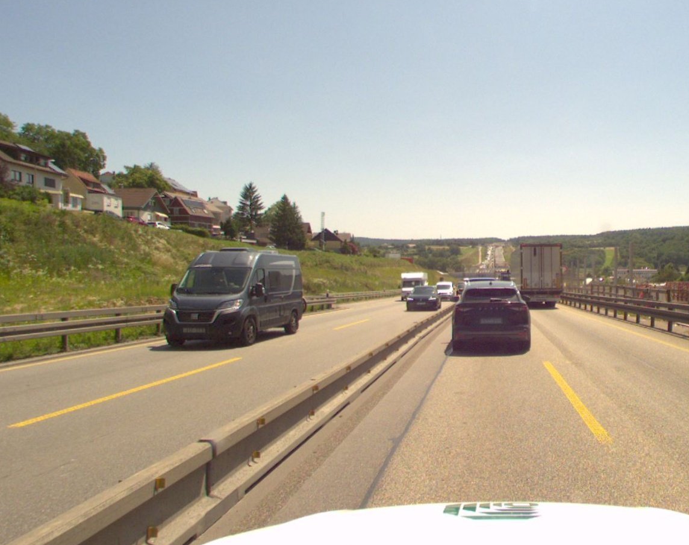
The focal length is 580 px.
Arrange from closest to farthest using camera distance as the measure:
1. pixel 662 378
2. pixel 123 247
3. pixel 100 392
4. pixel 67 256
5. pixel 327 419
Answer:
pixel 327 419, pixel 662 378, pixel 100 392, pixel 67 256, pixel 123 247

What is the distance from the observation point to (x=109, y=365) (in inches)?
509

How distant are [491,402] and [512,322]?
5122 mm

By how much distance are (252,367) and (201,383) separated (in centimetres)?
175

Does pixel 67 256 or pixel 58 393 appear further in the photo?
pixel 67 256

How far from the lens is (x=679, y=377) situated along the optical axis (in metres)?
8.35

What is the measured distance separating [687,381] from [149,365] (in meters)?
9.99

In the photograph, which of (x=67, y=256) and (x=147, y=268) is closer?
(x=67, y=256)

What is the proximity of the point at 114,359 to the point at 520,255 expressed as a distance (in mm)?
25983

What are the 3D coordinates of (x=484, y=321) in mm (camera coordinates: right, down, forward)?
(3093, 1049, 12266)

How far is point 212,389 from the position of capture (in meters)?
9.46

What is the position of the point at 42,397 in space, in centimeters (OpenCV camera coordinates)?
(-404, 175, 946)

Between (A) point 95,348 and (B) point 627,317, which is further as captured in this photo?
(B) point 627,317

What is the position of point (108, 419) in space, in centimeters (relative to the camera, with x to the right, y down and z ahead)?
(-258, 169, 759)

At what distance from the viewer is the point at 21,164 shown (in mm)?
89410

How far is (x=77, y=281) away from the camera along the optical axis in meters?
42.4

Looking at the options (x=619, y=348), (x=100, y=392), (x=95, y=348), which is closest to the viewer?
(x=100, y=392)

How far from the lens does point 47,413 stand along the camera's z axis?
321 inches

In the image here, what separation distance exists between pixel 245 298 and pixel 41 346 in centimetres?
442

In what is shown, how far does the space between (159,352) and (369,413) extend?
923 centimetres

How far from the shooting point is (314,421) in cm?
635

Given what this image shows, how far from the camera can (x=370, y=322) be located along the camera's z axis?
2405 centimetres

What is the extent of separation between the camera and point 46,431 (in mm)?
7219
